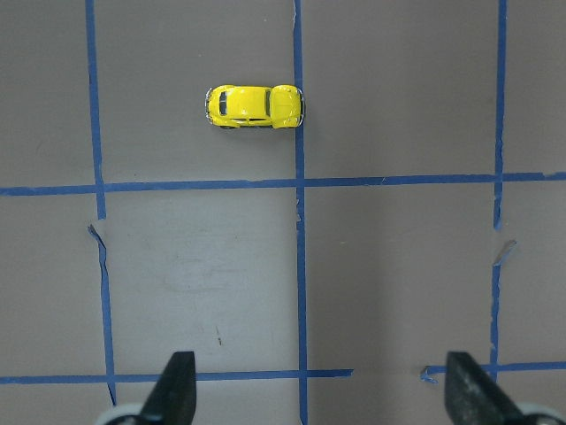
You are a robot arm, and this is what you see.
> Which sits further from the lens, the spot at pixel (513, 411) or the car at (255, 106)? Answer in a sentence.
The more distant is the car at (255, 106).
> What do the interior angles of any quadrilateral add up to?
360 degrees
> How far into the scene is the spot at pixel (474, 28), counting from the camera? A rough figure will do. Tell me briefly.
481 mm or so.
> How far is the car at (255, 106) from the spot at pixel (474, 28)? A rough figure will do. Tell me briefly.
Around 277 mm.
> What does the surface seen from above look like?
It is a plain grey surface marked with a grid of blue lines.
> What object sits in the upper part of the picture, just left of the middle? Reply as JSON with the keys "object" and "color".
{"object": "toy car", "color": "yellow"}
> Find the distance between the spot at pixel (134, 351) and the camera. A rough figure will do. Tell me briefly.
512 mm or so.
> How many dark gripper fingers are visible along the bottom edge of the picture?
Two dark gripper fingers are visible.
